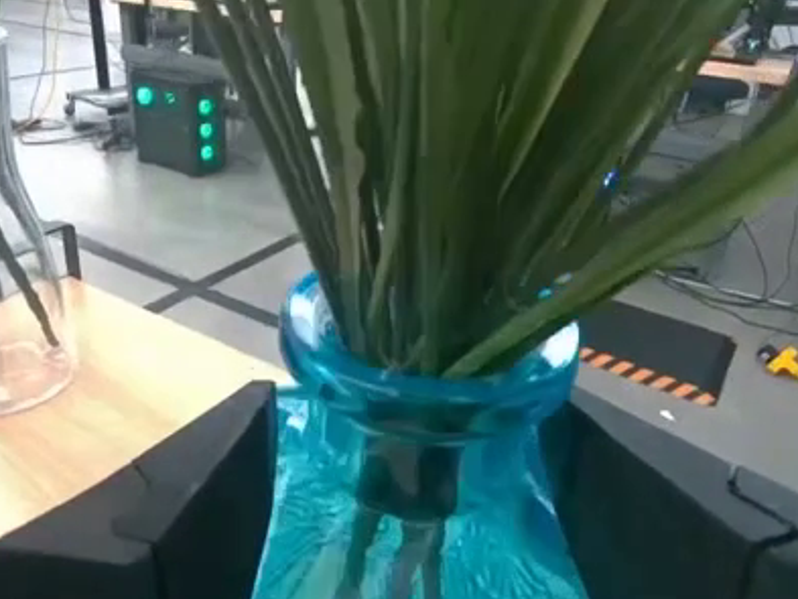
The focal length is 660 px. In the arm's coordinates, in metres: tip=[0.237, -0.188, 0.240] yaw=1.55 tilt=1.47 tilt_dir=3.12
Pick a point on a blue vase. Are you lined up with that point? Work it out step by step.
Blue vase: pixel (421, 583)
Spot straight below the gripper: below the image
Error right in the image ≈ 0.001 m
Error up in the image ≈ -0.018 m, ignoring height (the point only appears above the landing spot because of the viewpoint)
Image right, in the arm's axes = (cos(yaw), sin(yaw)) = (cos(1.55), sin(1.55)) = (0.021, 1.000)
Image up, in the arm's axes = (-sin(yaw), cos(yaw)) = (-1.000, 0.021)
Move = error right * image right + error up * image up = 0.001 * (0.021, 1.000) + (-0.018) * (-1.000, 0.021) = (0.018, 0.001) m
Target = tip + move = (0.237, -0.188) + (0.018, 0.001) = (0.255, -0.187) m
Distance to move = sqrt(0.018^2 + 0.001^2) = 0.018 m
Lined up (within 0.02 m)? 0.018 < 0.02, so yes
